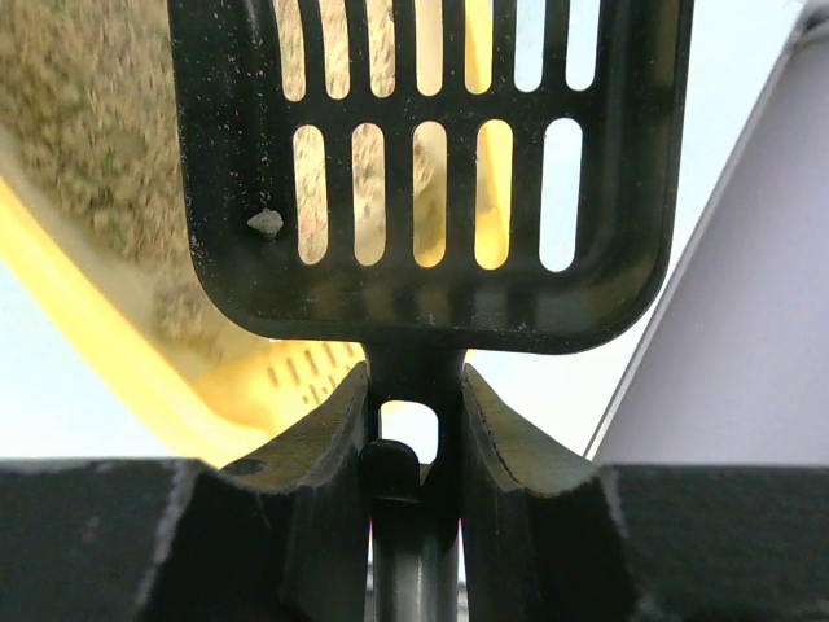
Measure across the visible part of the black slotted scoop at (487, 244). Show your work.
True size ≈ 10.3 cm
Edge pixels: (192, 244), (670, 244)
Size in the image = 670 - 192 = 478 px
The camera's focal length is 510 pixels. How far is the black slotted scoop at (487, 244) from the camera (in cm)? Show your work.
Depth = focal length × true size / size in the image = 510 × 10.3 / 478 = 11.0 cm
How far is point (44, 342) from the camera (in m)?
0.320
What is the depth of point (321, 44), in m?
0.118
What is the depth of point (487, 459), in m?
0.079
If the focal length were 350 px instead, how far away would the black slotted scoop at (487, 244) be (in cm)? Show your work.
Depth = focal length × true size / size in the image = 350 × 10.3 / 478 = 7.5 cm
